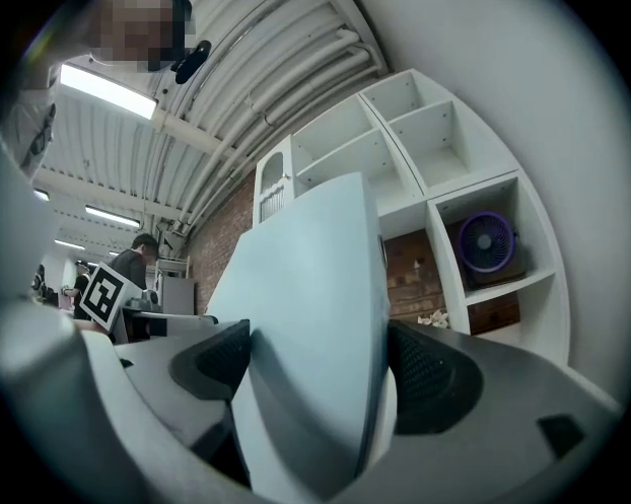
Looking through the camera, point (258, 379) is about 2.9 inches away.
The depth at point (174, 293) is 74.3 inches.
In this image, the depth of point (398, 307) is roughly 23.8 inches.
Measured from the camera, the farther of point (298, 262) and point (415, 183) is point (415, 183).
As far as I can tell, point (371, 173) is 26.1 inches from the camera.
The camera's distance to point (272, 312) comes out to 3.6 inches.
